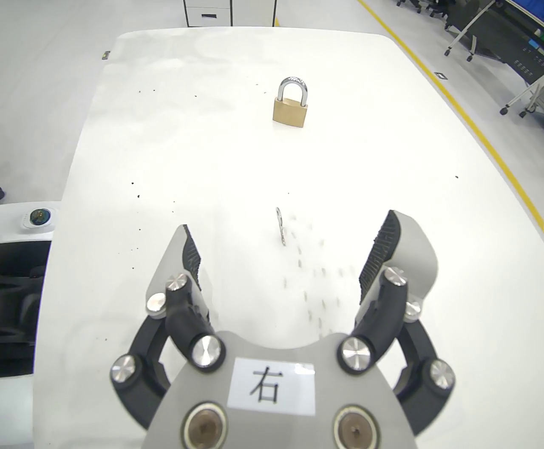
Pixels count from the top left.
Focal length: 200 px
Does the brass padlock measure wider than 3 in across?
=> no
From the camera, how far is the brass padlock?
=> 10.5 in
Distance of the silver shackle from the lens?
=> 9.4 in
